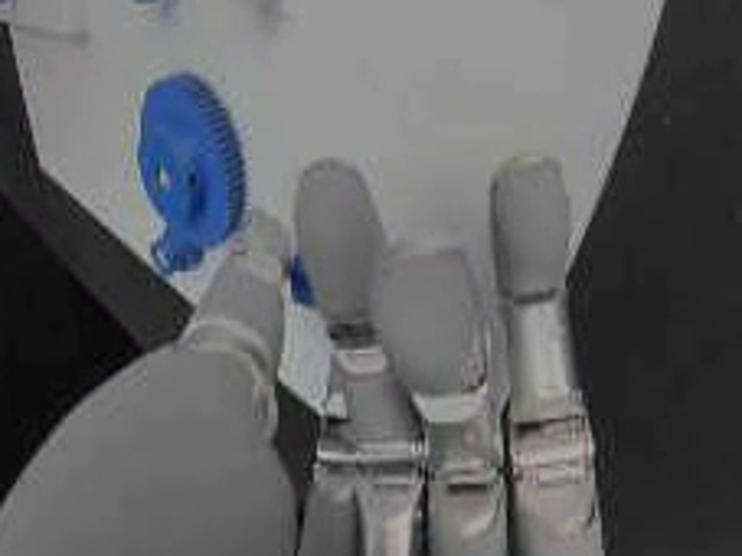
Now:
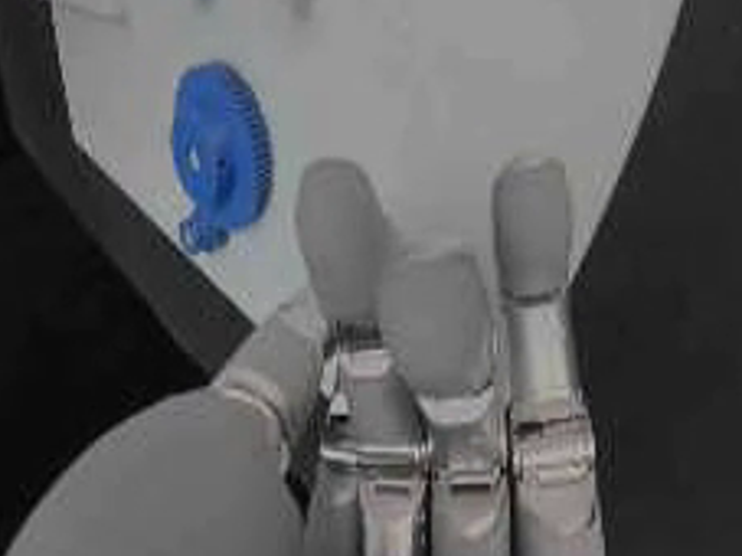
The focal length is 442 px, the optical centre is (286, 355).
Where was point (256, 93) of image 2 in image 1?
[226, 103]
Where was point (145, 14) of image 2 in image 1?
[106, 30]
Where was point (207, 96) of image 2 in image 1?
[175, 110]
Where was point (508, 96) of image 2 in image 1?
[492, 85]
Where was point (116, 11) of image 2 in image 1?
[76, 29]
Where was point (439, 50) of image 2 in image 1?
[417, 43]
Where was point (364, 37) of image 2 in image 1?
[336, 35]
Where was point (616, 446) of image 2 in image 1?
[614, 440]
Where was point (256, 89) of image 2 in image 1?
[226, 99]
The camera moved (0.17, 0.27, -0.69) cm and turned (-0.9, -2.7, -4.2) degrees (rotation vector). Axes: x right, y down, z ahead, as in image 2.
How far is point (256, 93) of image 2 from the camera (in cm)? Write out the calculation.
In image 1: (226, 103)
Lens distortion: too large to triangulate
Depth ≈ 15.9 cm
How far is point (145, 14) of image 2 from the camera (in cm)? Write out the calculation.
In image 1: (106, 30)
Lens distortion: too large to triangulate
Depth ≈ 18.9 cm
